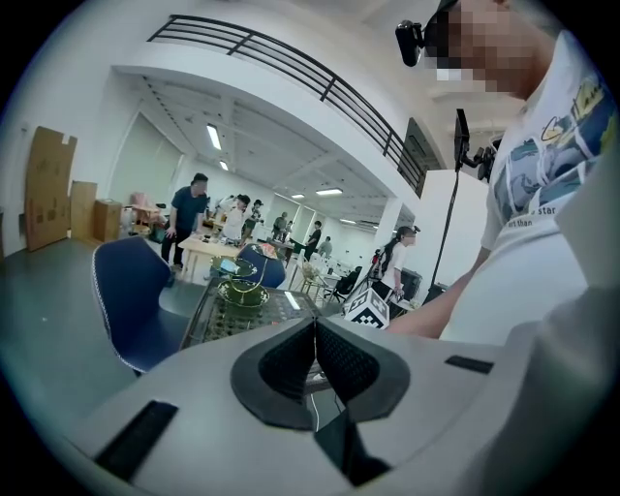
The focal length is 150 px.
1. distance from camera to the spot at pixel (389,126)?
7.5 feet
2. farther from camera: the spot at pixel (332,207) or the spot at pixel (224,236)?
the spot at pixel (332,207)
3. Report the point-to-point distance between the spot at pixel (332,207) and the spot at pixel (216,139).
12.6 feet
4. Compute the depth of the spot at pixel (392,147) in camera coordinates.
8.2 feet
